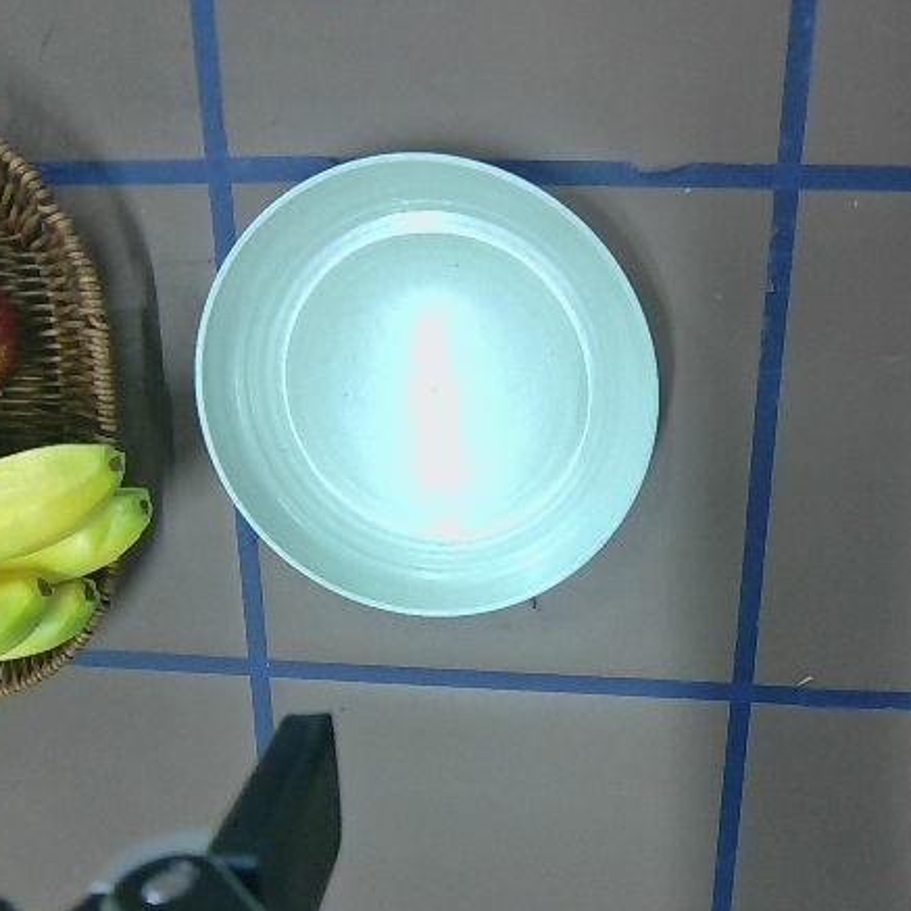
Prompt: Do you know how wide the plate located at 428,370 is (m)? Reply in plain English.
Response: Around 0.194m across.

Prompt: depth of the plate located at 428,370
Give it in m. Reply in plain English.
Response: Roughly 0.427m from the viewpoint.

